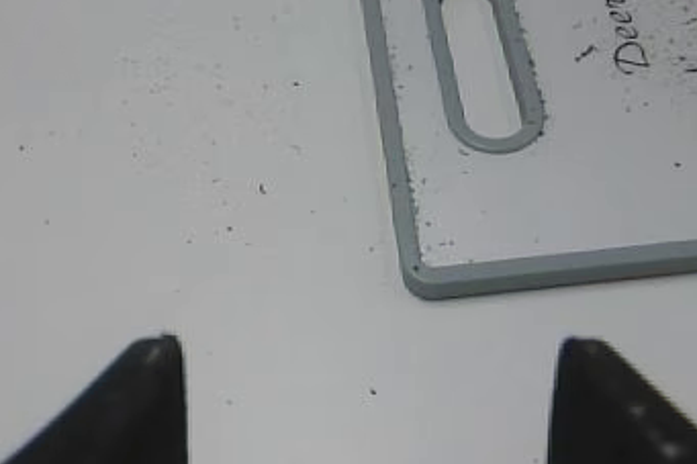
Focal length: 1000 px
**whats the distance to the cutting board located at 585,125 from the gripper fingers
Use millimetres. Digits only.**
304

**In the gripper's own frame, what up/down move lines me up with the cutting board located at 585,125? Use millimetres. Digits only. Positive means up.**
-61

